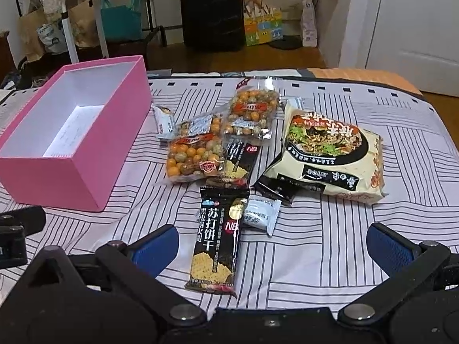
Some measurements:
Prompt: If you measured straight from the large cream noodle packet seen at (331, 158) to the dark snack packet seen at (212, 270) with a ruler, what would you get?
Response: 21.6 cm

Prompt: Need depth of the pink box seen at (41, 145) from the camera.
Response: 44.3 cm

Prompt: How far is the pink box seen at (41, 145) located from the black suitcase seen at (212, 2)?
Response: 134.1 cm

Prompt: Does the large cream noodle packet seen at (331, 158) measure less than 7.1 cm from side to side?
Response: no

